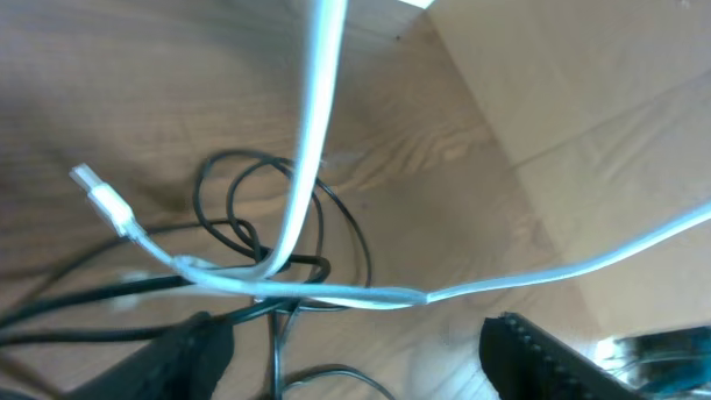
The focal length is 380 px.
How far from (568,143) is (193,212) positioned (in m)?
0.72

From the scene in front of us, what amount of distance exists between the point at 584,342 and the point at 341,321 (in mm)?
588

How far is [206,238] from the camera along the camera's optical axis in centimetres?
29.8

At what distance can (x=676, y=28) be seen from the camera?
1.985 ft

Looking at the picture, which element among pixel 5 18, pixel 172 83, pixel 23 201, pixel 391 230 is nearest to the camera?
pixel 23 201

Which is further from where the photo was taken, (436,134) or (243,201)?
(436,134)

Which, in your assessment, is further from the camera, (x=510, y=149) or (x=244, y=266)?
(x=510, y=149)

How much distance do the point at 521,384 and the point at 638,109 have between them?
2.512ft

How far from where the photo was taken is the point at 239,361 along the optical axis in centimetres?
27.7

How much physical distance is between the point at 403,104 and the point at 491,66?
31.7 cm

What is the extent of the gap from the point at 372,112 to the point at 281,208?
0.24 m

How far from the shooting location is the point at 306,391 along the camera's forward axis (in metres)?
0.30

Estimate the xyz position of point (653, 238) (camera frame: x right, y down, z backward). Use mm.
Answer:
(545, 71, -679)

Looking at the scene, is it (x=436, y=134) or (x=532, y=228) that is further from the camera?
(x=532, y=228)

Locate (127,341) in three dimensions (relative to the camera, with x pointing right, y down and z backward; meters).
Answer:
(-0.143, 0.089, -0.237)

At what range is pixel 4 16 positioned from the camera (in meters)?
0.27

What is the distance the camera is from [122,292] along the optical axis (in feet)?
0.81

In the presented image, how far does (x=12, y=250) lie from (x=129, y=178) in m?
0.08

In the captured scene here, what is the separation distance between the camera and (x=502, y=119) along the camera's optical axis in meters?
0.81

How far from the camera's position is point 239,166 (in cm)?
34.8

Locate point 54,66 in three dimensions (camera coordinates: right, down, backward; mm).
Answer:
(-220, -97, -275)

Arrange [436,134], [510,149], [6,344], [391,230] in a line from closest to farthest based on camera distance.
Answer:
[6,344]
[391,230]
[436,134]
[510,149]

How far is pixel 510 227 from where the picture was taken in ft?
2.26
